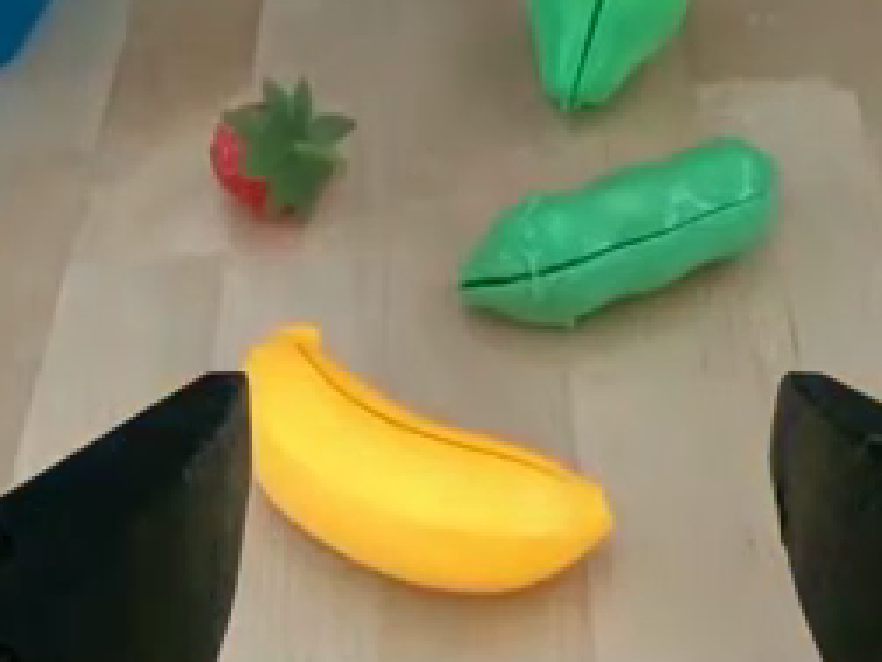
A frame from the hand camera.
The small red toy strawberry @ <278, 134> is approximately 1.3 inches in width.
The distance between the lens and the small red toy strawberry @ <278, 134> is 12.4 inches.
